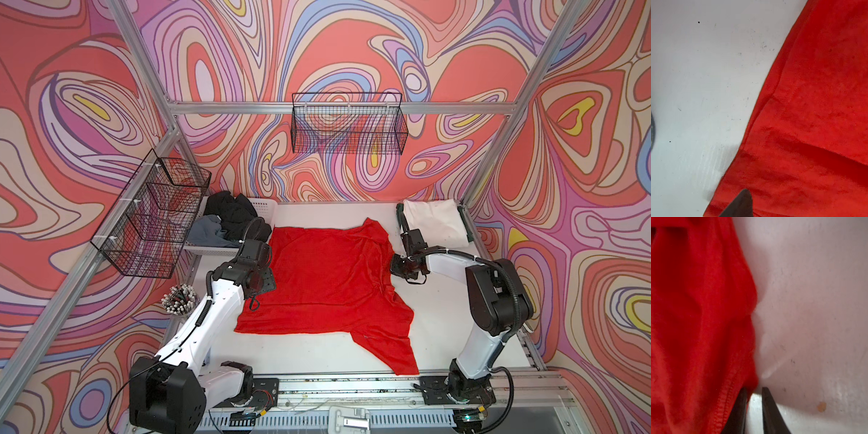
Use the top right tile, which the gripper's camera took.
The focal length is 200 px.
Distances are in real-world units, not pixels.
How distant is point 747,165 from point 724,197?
39 mm

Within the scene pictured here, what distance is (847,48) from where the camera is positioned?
189 mm

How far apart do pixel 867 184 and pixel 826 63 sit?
126 mm

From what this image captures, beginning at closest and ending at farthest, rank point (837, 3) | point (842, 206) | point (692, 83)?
1. point (837, 3)
2. point (842, 206)
3. point (692, 83)

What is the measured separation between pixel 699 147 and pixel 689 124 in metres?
0.03

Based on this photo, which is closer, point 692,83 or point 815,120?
point 815,120

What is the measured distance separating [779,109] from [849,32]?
0.338 feet

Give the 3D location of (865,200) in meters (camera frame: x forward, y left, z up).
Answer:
(0.199, -0.109, -0.091)

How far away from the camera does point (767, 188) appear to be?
22.5 cm

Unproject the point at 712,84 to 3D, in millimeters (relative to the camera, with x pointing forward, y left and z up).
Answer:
(235, 46, 25)

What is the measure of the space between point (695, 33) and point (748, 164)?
13.7 cm

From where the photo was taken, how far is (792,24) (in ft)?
0.67

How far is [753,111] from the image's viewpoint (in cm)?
22.5

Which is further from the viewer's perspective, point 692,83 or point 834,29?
point 692,83

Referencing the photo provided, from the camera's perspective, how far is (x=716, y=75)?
232 millimetres

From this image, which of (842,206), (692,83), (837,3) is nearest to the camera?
(837,3)

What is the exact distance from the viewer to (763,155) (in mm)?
225

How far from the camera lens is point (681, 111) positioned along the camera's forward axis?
24.7 cm

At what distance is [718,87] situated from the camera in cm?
23.3

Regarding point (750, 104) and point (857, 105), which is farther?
point (750, 104)

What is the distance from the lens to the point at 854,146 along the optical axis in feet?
0.65

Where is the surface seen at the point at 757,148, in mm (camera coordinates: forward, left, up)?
(226, -1, -38)
